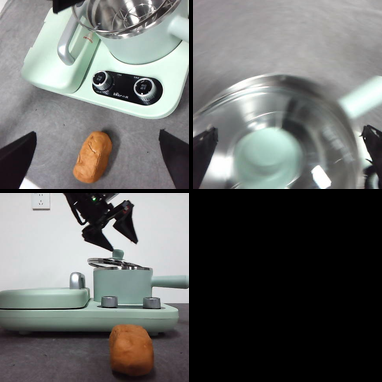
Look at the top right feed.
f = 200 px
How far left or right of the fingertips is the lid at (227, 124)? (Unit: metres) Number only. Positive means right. -0.065
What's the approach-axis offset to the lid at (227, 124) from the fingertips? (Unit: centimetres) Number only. 6.9
